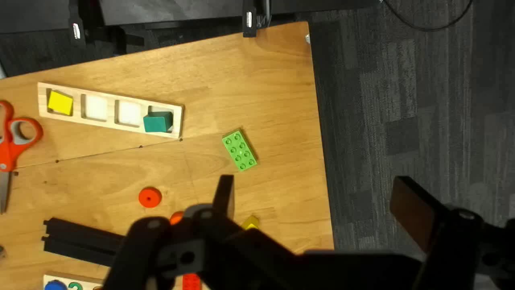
1. Looking at the picture, what's the actual width of the light green brick? Reply in plain English.
I'd put it at 36 mm.
2. How far does the light green brick extend at its longest? Reply in plain English.
About 68 mm, I think.
3. What's the range from the camera to the yellow block @ (60, 103)? Reply in plain English.
I'd estimate 452 mm.
4. How far is the pale wooden tray from where the picture was taken? Reply in plain English.
Somewhere near 463 mm.
